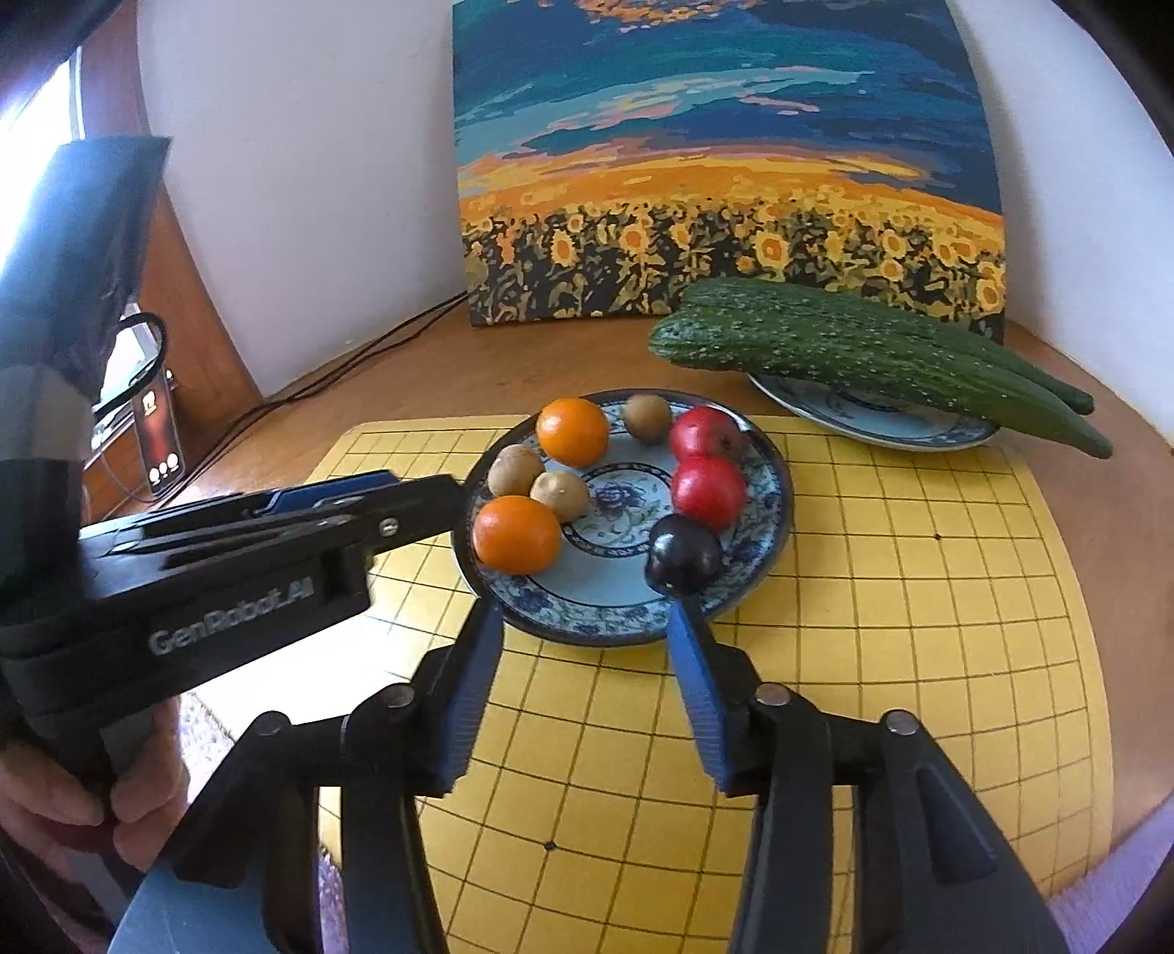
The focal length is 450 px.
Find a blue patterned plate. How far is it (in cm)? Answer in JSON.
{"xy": [609, 601], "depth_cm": 16.6}
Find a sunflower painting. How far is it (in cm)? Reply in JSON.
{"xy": [726, 161], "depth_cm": 26.8}
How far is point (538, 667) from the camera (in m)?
0.156
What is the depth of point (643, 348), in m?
0.317
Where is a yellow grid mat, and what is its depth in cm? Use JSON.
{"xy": [918, 588], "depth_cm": 14.2}
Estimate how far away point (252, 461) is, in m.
0.332
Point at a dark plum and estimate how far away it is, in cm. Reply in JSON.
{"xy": [684, 562], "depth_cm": 14.7}
